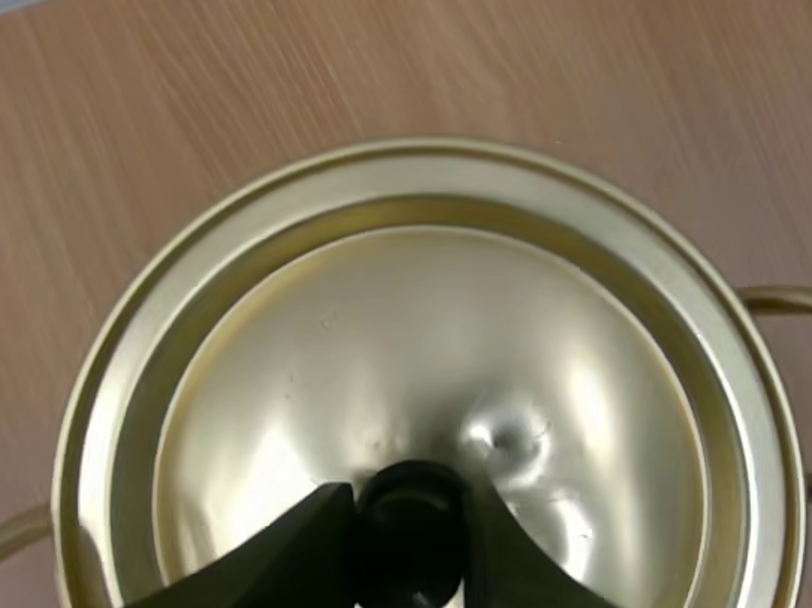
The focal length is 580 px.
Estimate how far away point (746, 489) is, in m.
0.142
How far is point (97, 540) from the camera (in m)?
0.135
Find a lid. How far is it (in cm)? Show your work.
Location: (462, 305)
Edge pixels: (90, 358), (795, 443)
Size in pixels = sqrt((795 - 90)**2 + (443 - 358)**2) = 710 px
Physical size ~ 17.2 cm
Depth = focal length * physical size / size in pixels = 580 * 17.2 / 710 = 14.1 cm
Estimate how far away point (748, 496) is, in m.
0.142
